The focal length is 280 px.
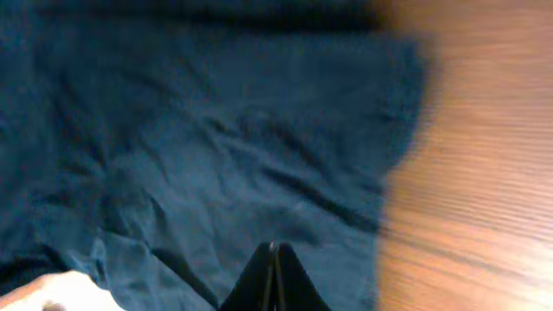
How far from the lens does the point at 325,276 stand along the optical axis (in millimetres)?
164

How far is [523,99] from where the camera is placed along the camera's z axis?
0.093m

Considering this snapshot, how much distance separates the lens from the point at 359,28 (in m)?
0.116

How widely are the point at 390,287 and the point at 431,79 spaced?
0.101 metres

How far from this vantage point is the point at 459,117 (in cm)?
10.5

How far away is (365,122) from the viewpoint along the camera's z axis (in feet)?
0.414

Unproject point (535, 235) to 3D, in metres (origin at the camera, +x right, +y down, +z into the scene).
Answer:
(0.095, 0.029, 0.101)

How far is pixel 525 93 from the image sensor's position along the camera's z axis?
0.302 ft

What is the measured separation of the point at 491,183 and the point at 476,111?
28 millimetres

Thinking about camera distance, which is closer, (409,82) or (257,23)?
(409,82)

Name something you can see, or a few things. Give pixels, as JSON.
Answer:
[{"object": "navy cloth", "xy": [216, 155]}]

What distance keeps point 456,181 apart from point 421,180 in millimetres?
13

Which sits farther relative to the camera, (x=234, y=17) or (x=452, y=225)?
(x=234, y=17)

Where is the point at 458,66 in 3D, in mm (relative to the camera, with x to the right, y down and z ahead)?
(67, -32, 101)

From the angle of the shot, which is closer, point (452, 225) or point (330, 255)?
point (452, 225)

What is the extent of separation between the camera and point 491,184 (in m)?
0.104

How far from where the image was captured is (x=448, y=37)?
0.100m
